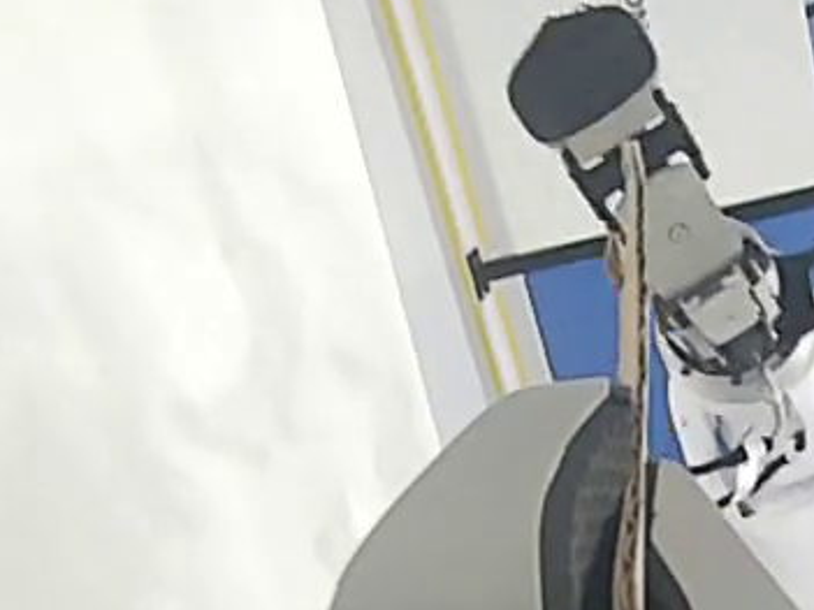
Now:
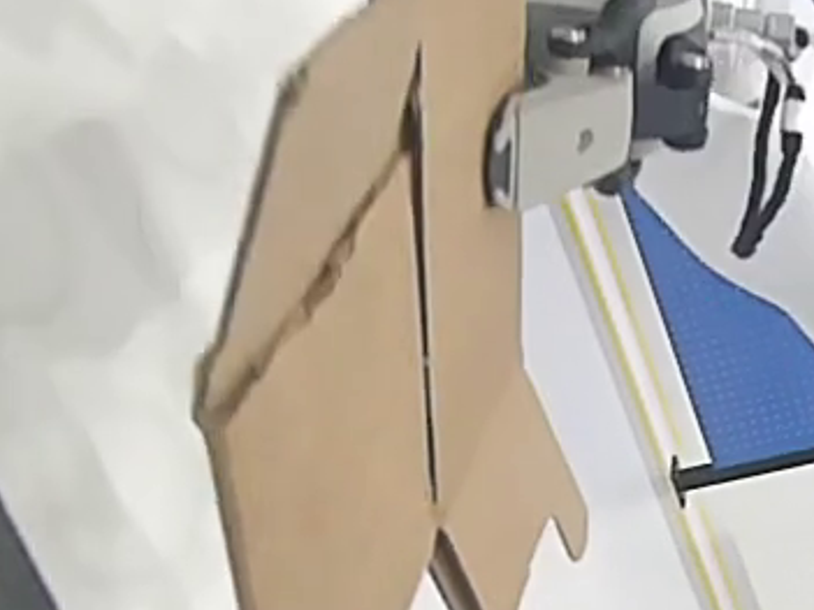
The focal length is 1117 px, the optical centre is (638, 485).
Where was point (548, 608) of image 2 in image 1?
out of view
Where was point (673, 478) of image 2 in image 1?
out of view
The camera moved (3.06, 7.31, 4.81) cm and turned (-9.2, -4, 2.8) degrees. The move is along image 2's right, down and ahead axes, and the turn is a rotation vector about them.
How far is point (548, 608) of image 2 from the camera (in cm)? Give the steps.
Same point in image 1: out of view, so can't triangulate
Depth ≈ 246.9 cm
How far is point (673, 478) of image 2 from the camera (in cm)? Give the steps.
Same point in image 1: out of view, so can't triangulate
Depth ≈ 371.6 cm
